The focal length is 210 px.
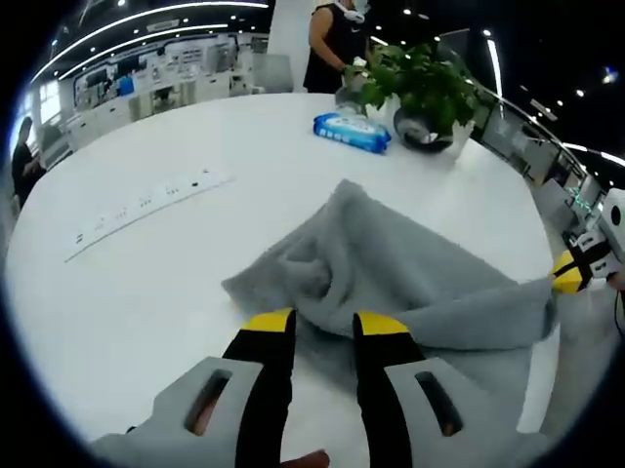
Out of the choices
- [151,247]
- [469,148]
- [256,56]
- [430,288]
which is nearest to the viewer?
[430,288]

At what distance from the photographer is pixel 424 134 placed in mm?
415

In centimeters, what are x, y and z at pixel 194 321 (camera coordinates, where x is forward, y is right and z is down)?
(12.4, -9.6, 7.2)

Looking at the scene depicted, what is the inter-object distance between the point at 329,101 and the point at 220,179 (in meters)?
0.723

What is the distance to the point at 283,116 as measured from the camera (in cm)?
49.9

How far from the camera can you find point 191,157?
0.284m

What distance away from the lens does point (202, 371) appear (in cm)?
5.0

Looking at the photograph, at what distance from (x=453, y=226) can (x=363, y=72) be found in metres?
0.423

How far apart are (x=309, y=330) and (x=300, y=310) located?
2.1cm

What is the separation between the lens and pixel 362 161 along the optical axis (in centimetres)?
36.2

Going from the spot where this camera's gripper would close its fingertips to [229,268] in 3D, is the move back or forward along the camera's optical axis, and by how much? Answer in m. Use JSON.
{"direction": "forward", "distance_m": 0.040}

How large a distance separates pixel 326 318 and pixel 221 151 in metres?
0.316

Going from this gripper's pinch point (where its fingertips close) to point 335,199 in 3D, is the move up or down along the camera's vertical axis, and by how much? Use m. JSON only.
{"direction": "up", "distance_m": 0.073}

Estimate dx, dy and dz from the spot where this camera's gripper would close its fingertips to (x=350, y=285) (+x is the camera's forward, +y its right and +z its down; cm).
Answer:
(1.0, 2.2, -1.1)

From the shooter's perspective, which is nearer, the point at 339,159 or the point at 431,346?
the point at 431,346

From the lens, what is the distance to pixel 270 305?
126mm

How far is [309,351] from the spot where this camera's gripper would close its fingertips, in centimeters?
3.9

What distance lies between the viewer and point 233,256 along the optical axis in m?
0.174

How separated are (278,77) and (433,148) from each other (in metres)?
1.917

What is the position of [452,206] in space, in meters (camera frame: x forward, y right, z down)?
(0.316, 0.236, -0.036)

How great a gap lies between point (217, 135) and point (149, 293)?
13.66 inches

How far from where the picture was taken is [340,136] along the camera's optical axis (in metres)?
0.403

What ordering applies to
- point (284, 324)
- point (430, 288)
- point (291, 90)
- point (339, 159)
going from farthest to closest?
point (291, 90) → point (339, 159) → point (430, 288) → point (284, 324)

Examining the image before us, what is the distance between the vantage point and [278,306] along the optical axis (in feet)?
0.414

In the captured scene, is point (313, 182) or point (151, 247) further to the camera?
point (313, 182)

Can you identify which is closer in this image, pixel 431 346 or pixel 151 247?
pixel 431 346

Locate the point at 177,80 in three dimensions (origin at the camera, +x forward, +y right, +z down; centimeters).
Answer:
(153.2, -170.7, -173.5)
